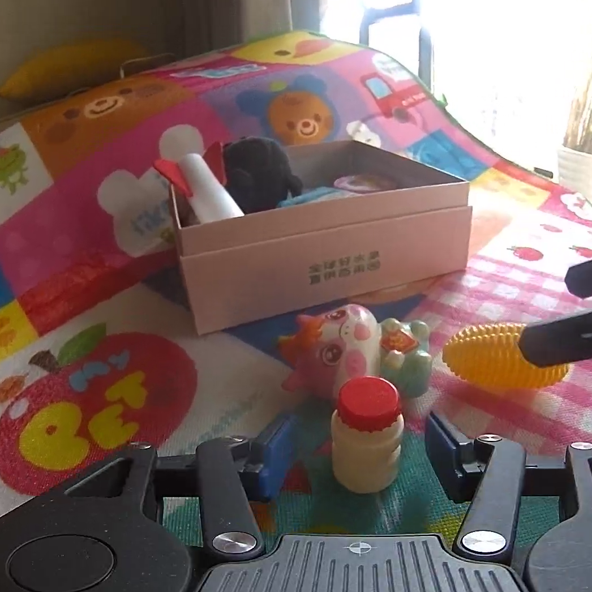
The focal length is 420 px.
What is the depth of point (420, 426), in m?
0.18
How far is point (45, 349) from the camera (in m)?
0.23
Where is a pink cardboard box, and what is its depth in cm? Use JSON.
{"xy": [277, 261], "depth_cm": 24.2}
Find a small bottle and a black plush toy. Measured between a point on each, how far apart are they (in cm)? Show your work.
Small bottle: at (368, 422), depth ≈ 13.2 cm
Black plush toy: at (261, 179), depth ≈ 32.4 cm
Offset in the image plane ≈ 16.6 cm
Depth offset = 32.4 − 13.2 = 19.2 cm
Straight-line distance = √(offset in the image plane² + depth offset²) = √(16.6² + 19.2²) = 25.4 cm
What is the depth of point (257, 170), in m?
0.32
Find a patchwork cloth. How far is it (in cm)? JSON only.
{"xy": [53, 345], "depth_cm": 23.7}
